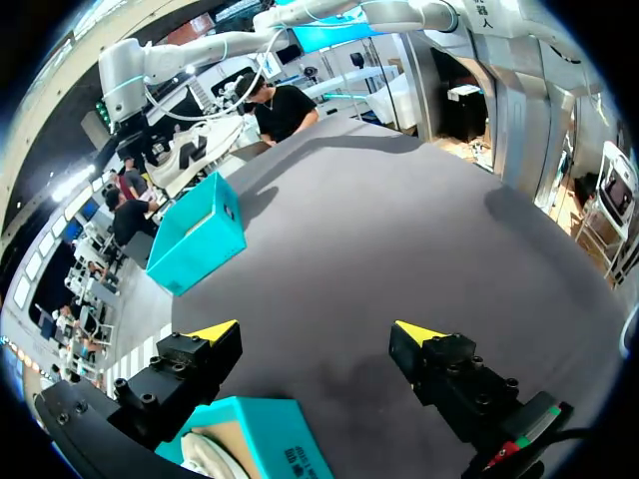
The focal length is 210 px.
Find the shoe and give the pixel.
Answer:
(209, 457)

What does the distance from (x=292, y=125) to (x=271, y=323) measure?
149.6 cm

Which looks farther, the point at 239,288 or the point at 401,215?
the point at 239,288

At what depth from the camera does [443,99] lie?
1423mm

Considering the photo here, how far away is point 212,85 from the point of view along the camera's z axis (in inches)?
166.49

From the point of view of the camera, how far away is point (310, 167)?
0.711 metres

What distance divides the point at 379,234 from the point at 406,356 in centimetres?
35.2

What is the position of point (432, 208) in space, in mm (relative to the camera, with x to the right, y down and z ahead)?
(249, -79, 403)

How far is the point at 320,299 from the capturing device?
0.380 meters

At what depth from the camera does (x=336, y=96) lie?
13.769 ft

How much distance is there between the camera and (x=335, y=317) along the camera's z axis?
1.137 ft

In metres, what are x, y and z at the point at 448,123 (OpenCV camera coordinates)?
(1.390, -1.284, 1.640)

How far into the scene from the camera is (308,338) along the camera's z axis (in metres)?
0.341

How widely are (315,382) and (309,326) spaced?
0.335 feet

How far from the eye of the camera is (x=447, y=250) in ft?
1.096

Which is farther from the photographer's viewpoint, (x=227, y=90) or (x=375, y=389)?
(x=227, y=90)

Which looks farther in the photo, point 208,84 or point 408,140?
point 208,84

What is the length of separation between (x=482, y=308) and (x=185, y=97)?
7.103 m
